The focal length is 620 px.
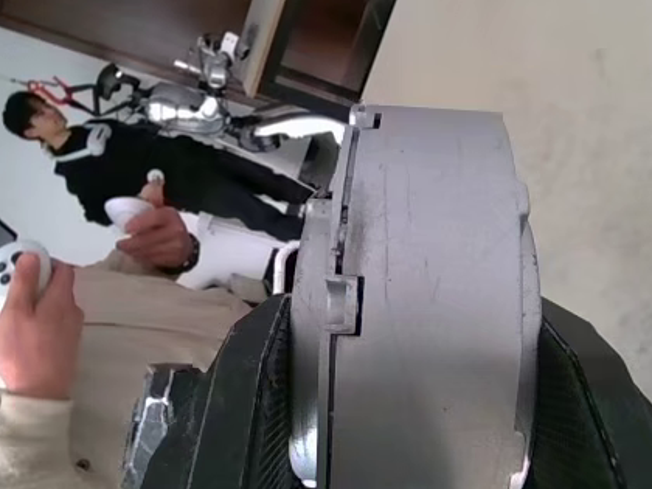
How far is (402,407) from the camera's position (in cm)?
8.2

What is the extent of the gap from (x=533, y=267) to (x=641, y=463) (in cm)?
2.7

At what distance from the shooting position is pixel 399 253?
8.5 centimetres

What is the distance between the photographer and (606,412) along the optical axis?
0.231 ft

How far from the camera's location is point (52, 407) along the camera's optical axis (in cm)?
45.2

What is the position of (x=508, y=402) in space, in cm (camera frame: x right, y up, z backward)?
(2.4, -2.1, -8.1)

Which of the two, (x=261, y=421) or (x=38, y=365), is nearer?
(x=261, y=421)

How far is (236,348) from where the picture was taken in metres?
0.08

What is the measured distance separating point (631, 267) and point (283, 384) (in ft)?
0.59

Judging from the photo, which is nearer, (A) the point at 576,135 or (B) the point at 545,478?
(B) the point at 545,478

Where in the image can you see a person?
[47, 315]

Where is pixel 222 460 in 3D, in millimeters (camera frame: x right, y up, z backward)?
(-11, -23, -67)

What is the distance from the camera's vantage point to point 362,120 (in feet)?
0.33

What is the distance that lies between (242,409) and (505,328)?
0.117 ft

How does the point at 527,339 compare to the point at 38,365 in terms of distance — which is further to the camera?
the point at 38,365

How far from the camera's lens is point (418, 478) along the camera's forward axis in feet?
0.27

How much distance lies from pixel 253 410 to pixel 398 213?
34 mm

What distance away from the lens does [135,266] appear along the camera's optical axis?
81.9 cm
